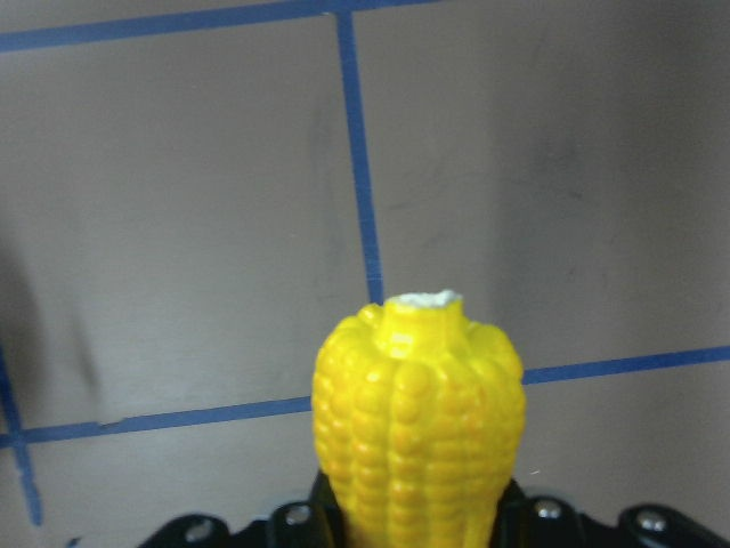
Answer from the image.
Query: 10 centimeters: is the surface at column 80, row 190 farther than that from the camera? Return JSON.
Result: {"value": true}
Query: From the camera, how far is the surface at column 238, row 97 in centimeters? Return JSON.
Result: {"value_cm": 30.7}
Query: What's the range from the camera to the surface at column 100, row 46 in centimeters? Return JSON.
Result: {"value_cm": 30.0}
